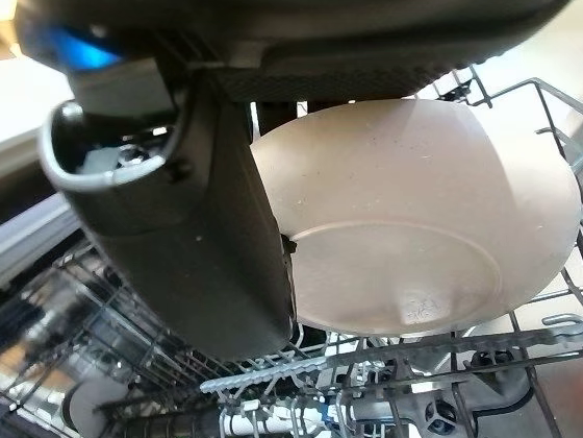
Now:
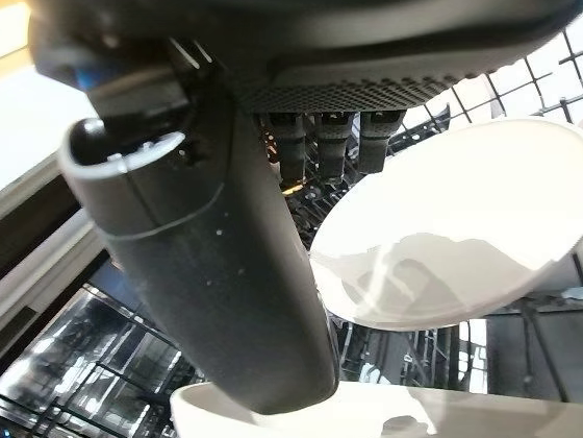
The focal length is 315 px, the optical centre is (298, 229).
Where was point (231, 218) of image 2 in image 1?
on the gripper
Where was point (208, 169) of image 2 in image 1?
on the gripper
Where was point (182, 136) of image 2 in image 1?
moved
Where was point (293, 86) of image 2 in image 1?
on the gripper
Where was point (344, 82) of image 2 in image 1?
on the gripper
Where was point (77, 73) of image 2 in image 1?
on the gripper
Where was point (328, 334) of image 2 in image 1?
on the gripper
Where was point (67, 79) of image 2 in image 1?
on the gripper
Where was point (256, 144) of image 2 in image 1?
on the gripper
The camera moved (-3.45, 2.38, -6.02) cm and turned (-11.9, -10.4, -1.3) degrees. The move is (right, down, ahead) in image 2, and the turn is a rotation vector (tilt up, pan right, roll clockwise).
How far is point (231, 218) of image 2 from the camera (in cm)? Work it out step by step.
In image 1: it moves with the camera, so can't triangulate
Depth ≈ 6.0 cm
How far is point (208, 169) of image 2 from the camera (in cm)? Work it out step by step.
In image 1: it moves with the camera, so can't triangulate
Depth ≈ 5.5 cm
